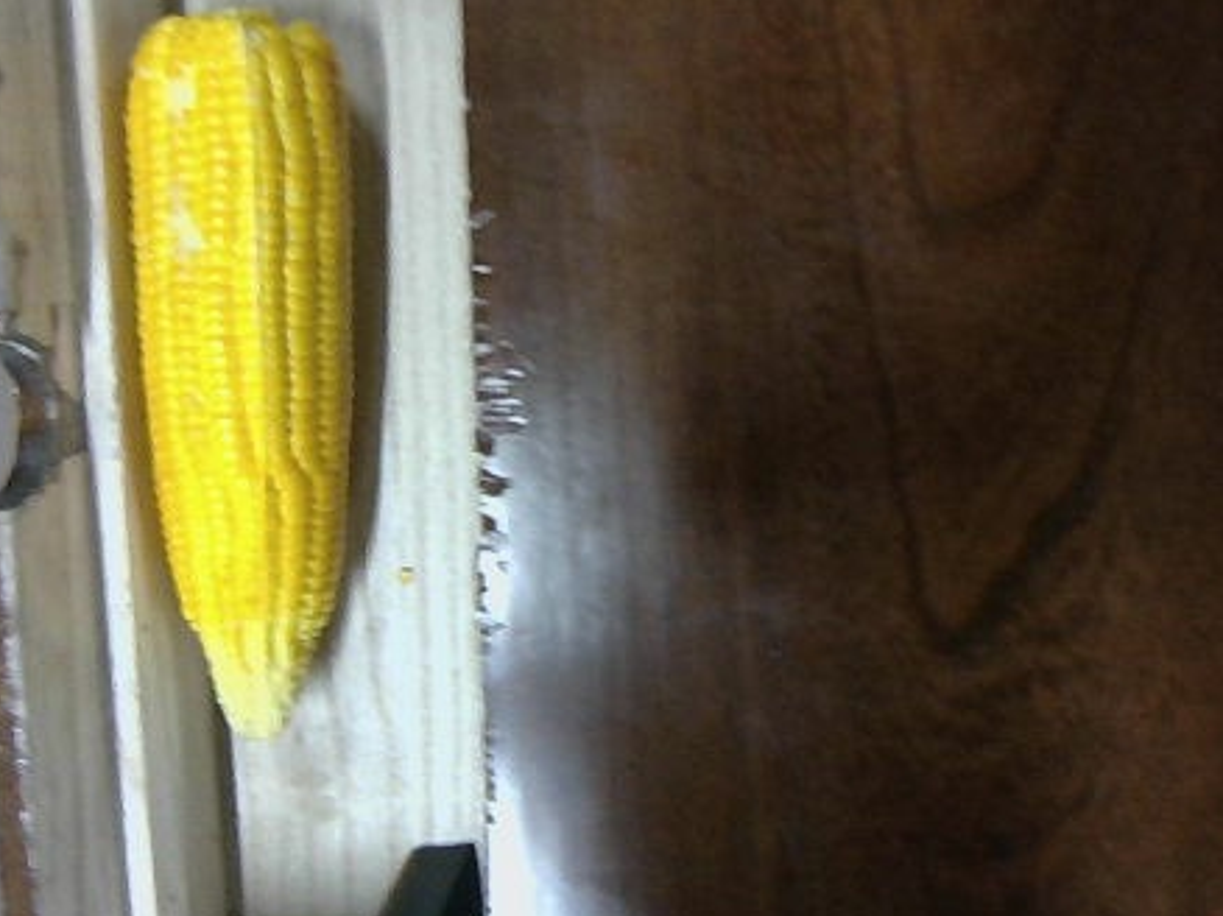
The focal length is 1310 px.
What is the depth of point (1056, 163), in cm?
22.9
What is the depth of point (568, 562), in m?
0.24
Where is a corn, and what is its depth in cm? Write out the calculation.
Location: (235, 101)
Edge pixels: (230, 12), (266, 734)
Span in the image = sqrt((266 - 230)**2 + (734 - 12)**2) = 723 px
Real span ~ 16.6 cm
Depth = focal length * real span / span in the image = 1310 * 16.6 / 723 = 30.1 cm
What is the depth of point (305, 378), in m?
0.29
